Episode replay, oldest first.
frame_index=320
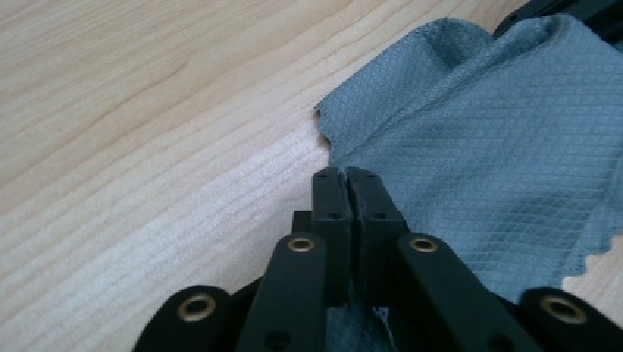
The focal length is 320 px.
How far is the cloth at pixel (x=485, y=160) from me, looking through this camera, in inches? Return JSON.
{"answer_in": 3.8}

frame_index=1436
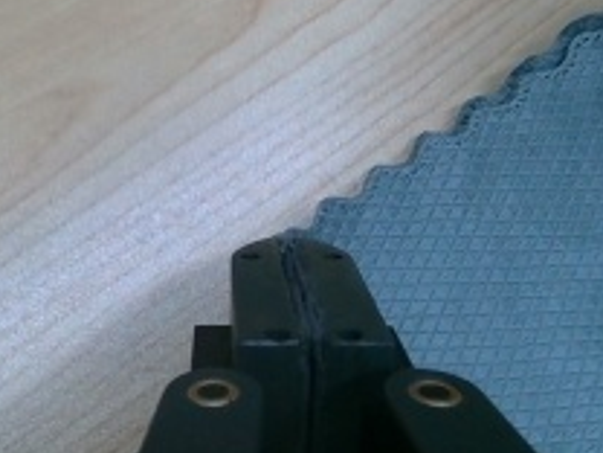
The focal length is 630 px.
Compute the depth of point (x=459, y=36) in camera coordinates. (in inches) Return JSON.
{"answer_in": 6.2}

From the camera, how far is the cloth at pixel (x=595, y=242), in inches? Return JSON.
{"answer_in": 4.8}

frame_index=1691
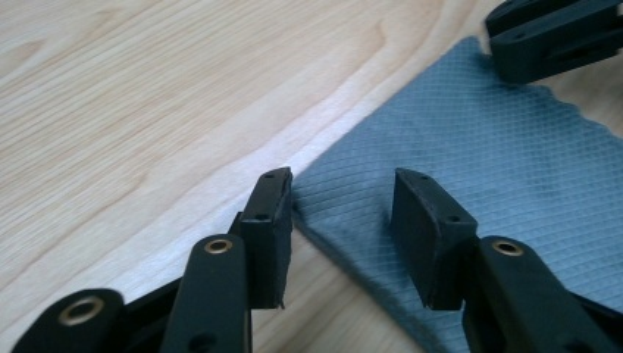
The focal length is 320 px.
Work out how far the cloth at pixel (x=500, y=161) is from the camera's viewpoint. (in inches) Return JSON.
{"answer_in": 4.6}

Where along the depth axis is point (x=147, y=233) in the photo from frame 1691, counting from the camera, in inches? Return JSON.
{"answer_in": 4.3}

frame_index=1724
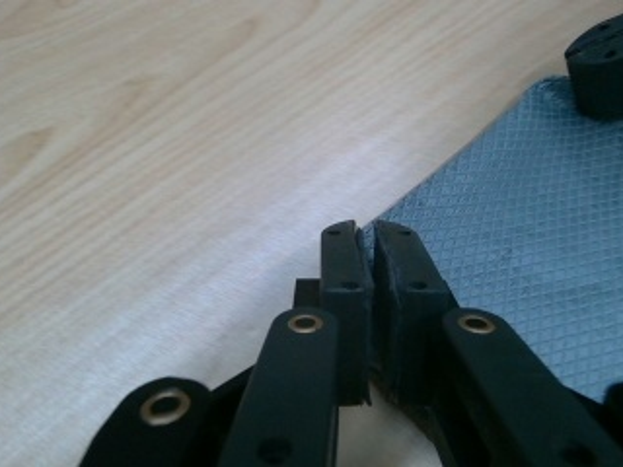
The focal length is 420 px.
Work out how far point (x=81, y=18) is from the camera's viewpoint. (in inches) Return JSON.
{"answer_in": 6.4}

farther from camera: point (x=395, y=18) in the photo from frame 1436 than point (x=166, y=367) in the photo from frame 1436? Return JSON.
{"answer": true}

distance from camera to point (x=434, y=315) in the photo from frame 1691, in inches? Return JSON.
{"answer_in": 3.3}

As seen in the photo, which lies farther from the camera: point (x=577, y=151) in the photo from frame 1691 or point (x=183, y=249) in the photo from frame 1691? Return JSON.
{"answer": "point (x=577, y=151) in the photo from frame 1691"}

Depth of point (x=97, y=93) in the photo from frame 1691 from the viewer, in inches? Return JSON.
{"answer_in": 5.4}

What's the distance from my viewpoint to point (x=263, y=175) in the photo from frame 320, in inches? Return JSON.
{"answer_in": 4.7}

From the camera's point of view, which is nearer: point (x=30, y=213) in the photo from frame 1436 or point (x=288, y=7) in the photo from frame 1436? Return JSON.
{"answer": "point (x=30, y=213) in the photo from frame 1436"}

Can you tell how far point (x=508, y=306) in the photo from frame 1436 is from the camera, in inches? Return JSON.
{"answer_in": 4.3}

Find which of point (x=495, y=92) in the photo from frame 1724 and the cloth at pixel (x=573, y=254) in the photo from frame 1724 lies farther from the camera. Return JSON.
{"answer": "point (x=495, y=92) in the photo from frame 1724"}

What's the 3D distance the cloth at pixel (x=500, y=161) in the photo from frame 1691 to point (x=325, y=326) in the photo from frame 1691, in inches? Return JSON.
{"answer_in": 3.4}

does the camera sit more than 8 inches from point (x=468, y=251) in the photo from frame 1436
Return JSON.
{"answer": false}

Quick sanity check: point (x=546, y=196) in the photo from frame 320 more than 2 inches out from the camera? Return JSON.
{"answer": true}

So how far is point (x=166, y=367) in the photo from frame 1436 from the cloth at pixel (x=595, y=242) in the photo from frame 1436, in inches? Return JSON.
{"answer_in": 3.2}

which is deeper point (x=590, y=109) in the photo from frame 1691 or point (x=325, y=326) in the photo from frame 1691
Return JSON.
{"answer": "point (x=590, y=109) in the photo from frame 1691"}

